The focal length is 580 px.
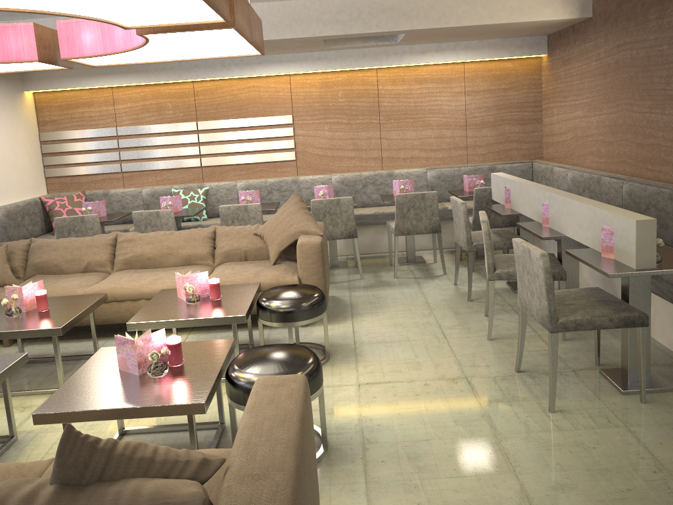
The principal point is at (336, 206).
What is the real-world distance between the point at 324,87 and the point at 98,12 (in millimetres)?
4298

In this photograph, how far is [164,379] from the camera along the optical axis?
2.42m

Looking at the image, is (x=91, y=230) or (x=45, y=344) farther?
(x=91, y=230)

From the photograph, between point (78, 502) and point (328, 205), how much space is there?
3.95 metres

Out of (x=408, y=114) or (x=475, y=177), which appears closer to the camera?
(x=475, y=177)

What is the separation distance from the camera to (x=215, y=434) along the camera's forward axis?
8.86 feet

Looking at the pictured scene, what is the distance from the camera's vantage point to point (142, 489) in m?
1.27

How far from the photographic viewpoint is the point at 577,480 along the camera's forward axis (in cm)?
222

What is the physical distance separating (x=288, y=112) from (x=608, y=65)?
3.25 meters

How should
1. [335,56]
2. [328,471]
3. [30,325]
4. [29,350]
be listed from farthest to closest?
[335,56] > [29,350] > [30,325] > [328,471]

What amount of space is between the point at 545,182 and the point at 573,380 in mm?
3346

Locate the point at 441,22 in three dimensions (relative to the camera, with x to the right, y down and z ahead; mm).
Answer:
(922, -1618, 5109)

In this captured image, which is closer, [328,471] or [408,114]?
[328,471]

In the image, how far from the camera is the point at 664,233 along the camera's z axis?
12.7ft

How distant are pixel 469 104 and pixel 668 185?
9.47 ft

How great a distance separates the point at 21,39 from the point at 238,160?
326 centimetres

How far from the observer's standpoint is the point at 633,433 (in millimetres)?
2515

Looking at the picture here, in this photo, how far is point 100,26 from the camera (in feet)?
11.0

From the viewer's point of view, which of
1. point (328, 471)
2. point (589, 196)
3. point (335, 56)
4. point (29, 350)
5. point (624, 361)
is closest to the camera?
point (328, 471)

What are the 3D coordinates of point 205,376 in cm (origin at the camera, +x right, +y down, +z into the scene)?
(-55, 71, 242)

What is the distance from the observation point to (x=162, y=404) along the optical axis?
86.4 inches

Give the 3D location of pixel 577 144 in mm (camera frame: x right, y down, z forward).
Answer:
(2328, -597, 5616)

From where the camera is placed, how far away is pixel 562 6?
16.7ft
